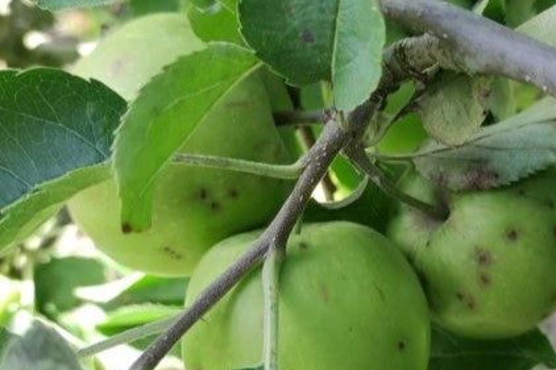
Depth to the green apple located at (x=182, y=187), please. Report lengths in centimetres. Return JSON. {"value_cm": 49.5}
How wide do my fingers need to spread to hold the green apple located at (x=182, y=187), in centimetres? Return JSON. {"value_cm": 6.4}
